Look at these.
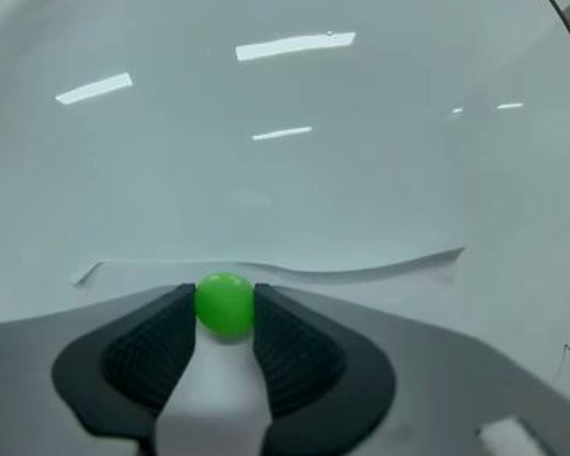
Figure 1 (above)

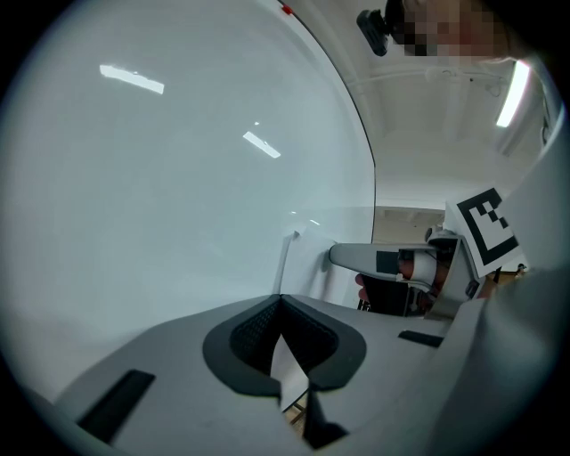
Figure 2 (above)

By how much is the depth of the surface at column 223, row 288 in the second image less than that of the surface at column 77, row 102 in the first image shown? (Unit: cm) 3.2 centimeters
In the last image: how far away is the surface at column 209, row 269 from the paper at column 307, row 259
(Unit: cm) ~9.9 centimeters
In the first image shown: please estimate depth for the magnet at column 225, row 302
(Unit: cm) ~11.1 centimeters
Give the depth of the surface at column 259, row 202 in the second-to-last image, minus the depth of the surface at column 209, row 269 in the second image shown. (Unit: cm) 5.5 centimeters
